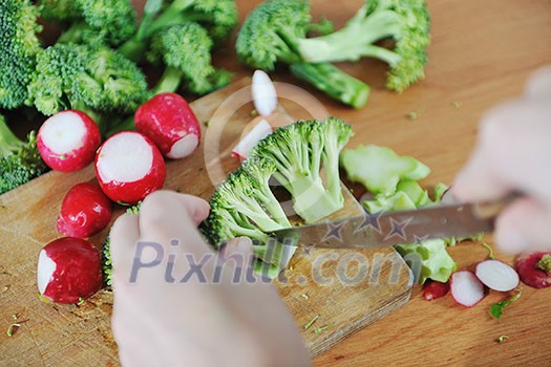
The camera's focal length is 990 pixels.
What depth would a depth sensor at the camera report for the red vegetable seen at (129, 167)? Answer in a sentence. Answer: The distance from the camera to the red vegetable seen at (129, 167) is 502mm.
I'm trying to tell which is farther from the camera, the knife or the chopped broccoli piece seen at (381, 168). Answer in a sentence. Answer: Seen from the camera, of the knife and the chopped broccoli piece seen at (381, 168) the further one is the chopped broccoli piece.
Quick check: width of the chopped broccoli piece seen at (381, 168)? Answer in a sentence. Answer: The width across the chopped broccoli piece seen at (381, 168) works out to 26mm.
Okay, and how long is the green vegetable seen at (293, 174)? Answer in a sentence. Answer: Measured end to end, the green vegetable seen at (293, 174) is approximately 88mm.
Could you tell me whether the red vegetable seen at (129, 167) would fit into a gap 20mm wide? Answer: no
